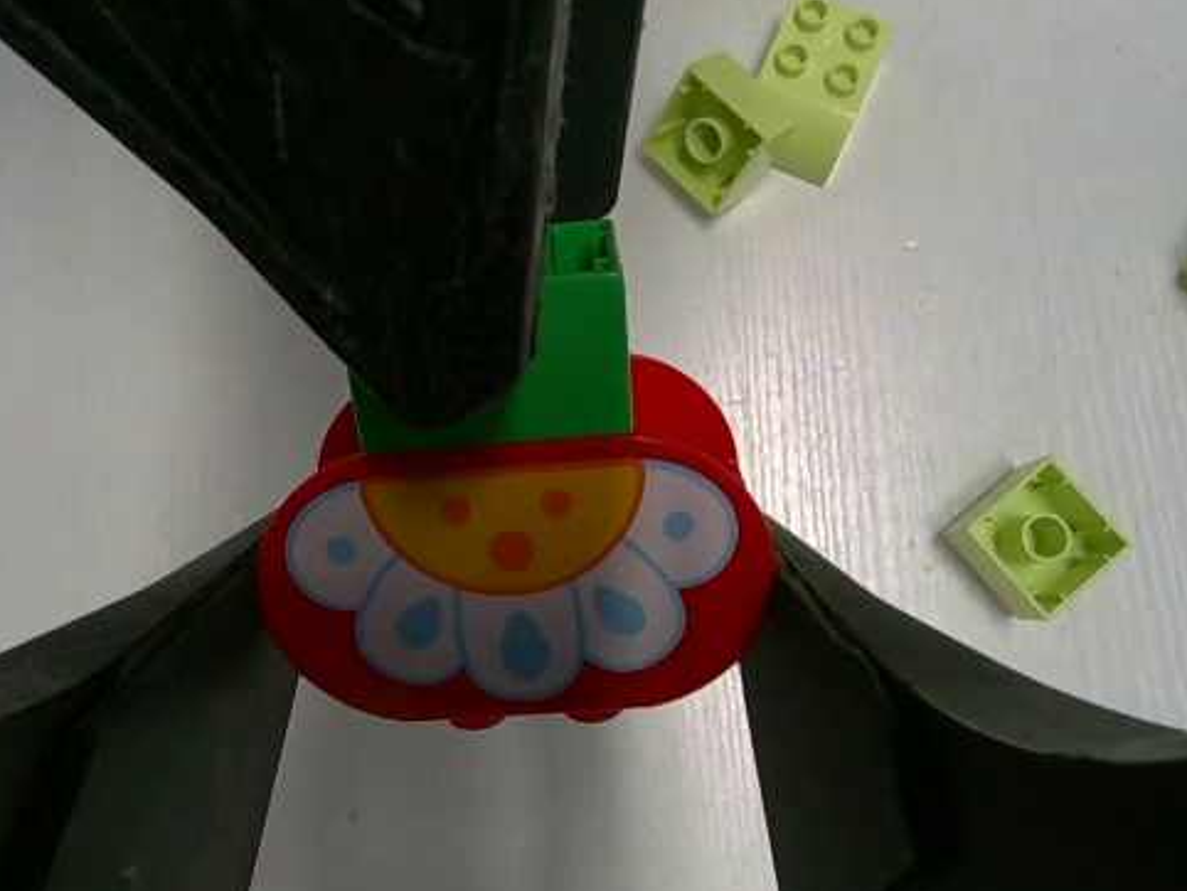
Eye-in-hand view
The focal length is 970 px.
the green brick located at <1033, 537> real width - 35 mm
